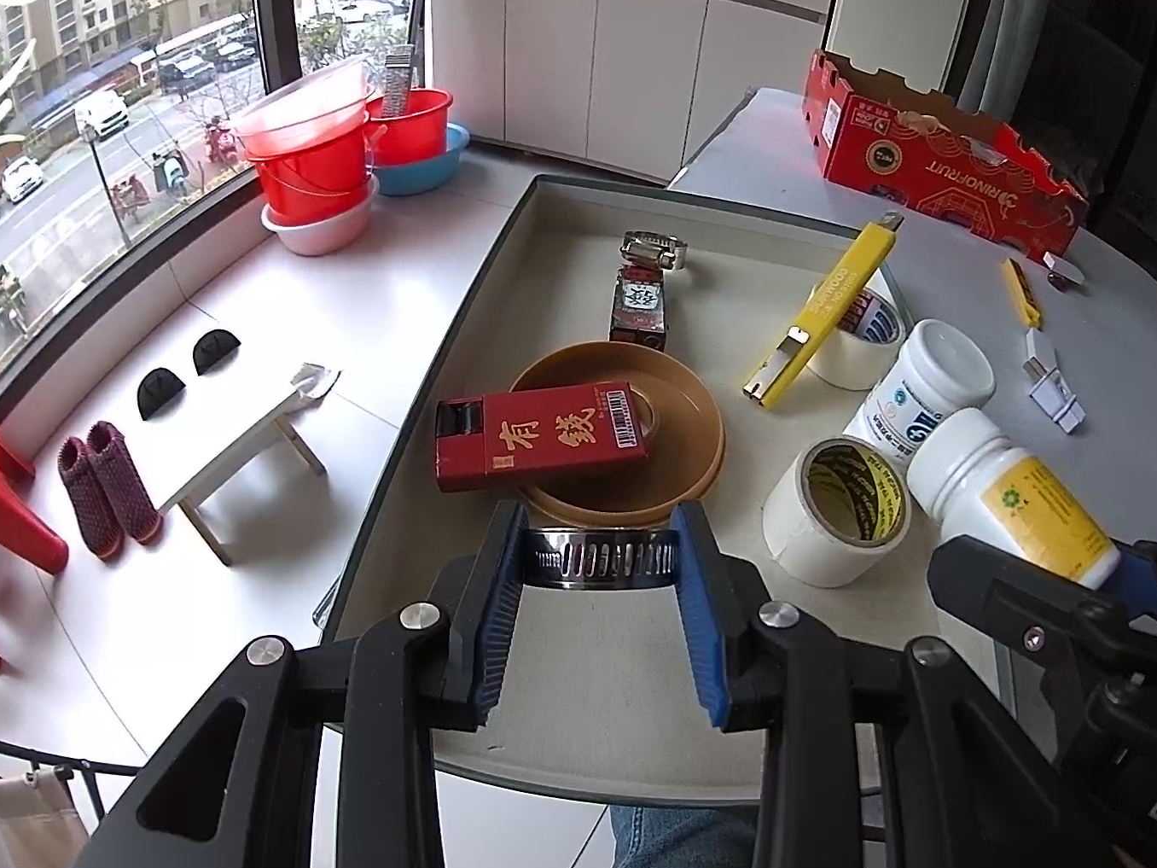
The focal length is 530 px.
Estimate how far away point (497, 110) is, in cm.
144.5
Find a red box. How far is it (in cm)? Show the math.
Pixel: (578, 428)
Opposite edges: (436, 447), (638, 421)
Apparent span = √((638 - 436)² + (447 - 421)²) = 204 px
Real span ≈ 6.6 cm
Depth = focal length × real span / apparent span = 530 × 6.6 / 204 = 17.1 cm
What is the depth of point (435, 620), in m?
0.076
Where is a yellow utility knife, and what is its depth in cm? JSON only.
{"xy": [830, 300], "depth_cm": 21.5}
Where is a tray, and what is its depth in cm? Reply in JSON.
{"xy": [598, 713], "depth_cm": 13.4}
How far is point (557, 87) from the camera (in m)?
1.315
